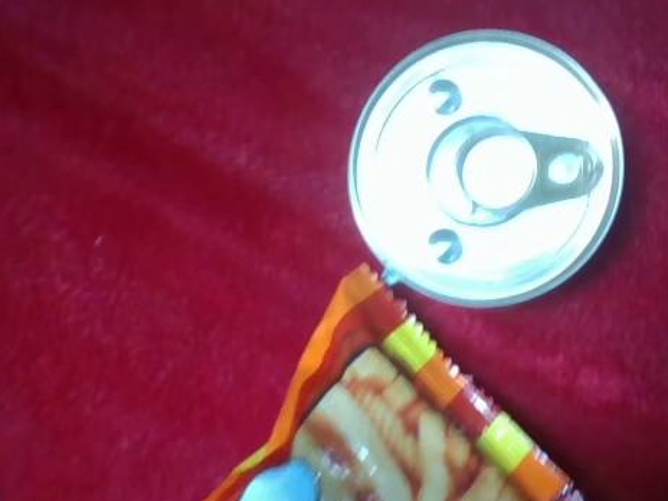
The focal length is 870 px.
breadth of the small tin can seen at 488,156 = 6.6 centimeters
